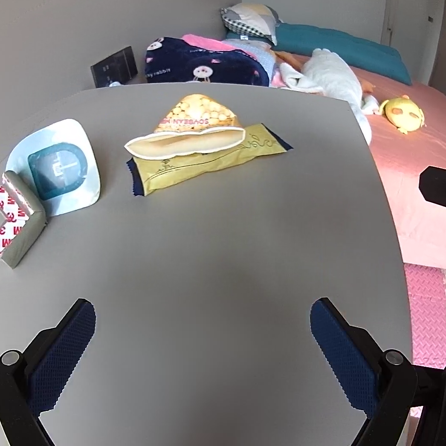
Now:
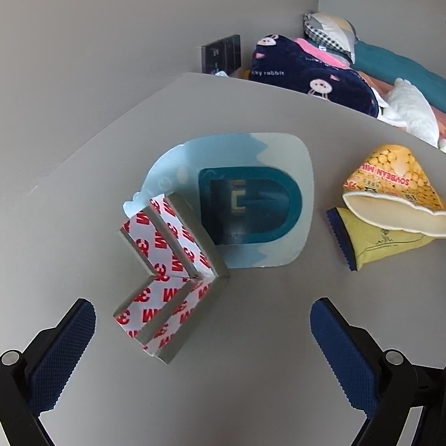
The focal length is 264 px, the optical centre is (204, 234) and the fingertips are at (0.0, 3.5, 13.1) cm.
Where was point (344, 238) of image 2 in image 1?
[137, 175]
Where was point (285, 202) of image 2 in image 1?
[78, 162]
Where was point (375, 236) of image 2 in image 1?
[156, 167]
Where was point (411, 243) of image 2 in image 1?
[199, 165]
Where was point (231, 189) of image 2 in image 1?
[49, 163]
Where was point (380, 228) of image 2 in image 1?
[158, 160]
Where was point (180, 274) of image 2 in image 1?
[23, 218]
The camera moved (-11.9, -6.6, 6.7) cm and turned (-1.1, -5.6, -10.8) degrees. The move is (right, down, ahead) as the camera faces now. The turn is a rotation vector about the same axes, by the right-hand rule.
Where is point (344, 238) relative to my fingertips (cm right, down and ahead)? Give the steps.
In image 1: (137, 175)
Lens distortion: too large to triangulate
Depth by eye: about 15.7 cm
Right of the camera: about 9.3 cm
Down from the camera: about 0.3 cm
Offset = (right, down, depth) - fingertips = (9.3, 0.3, 15.7) - (0.0, 3.5, 13.1) = (9.3, -3.2, 2.6) cm
Would closing now pinch that exact spot? no
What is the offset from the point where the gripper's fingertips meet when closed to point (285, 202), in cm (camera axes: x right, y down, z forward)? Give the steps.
In image 1: (78, 162)
Lens distortion: too large to triangulate
Depth by eye: about 13.9 cm
Right of the camera = (x - centre x) * depth / focal length = (285 - 204) * 13.9 / 264 = 4.3 cm
Down from the camera = (y - centre y) * depth / focal length = (202 - 234) * 13.9 / 264 = -1.7 cm
Offset = (right, down, depth) - fingertips = (4.3, -1.7, 13.9) - (0.0, 3.5, 13.1) = (4.3, -5.2, 0.8) cm
Would closing now pinch that exact spot? no
